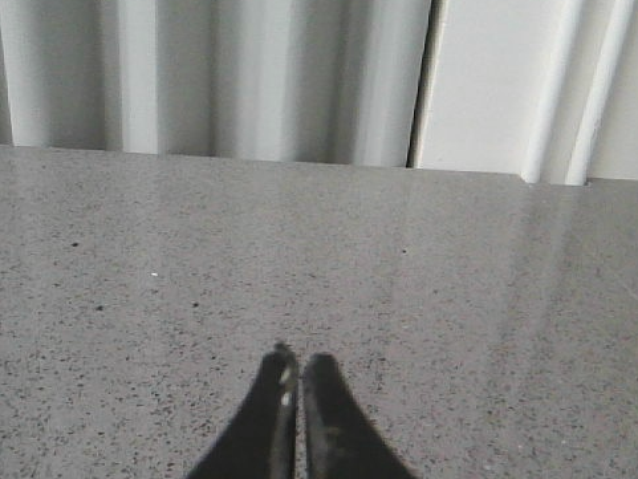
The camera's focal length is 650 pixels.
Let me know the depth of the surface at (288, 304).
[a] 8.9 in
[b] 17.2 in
b
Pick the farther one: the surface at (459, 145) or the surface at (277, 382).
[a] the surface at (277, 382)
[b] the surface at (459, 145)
b
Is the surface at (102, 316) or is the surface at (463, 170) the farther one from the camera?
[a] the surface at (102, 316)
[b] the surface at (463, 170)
b
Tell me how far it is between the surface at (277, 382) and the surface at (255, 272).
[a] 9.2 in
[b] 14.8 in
b
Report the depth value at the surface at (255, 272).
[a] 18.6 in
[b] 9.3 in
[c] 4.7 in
a
